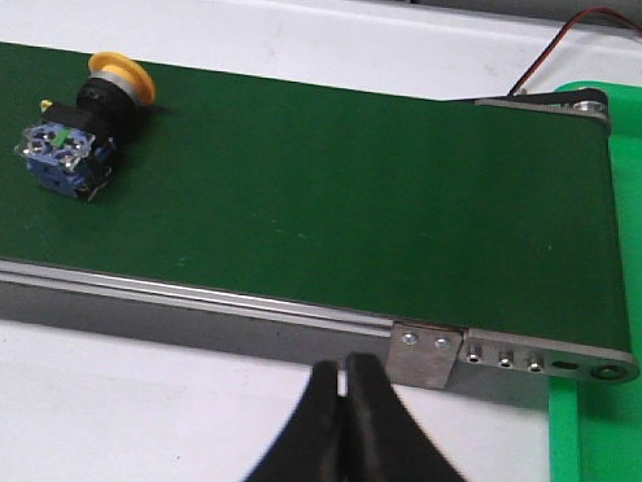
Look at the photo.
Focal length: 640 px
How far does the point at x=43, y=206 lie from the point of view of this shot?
It's about 32.8 cm away.
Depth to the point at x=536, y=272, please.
31.1 cm, roughly.
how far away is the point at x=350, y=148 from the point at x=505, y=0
Roughly 26.5 cm in a straight line.
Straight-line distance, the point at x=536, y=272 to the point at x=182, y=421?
Close to 19.6 cm.
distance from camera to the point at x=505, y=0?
I'd say 52.7 cm.
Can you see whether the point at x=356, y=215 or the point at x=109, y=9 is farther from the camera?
The point at x=109, y=9.
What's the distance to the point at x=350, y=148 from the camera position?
About 35.5 cm from the camera.
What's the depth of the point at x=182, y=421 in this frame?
Depth: 33.8 cm.
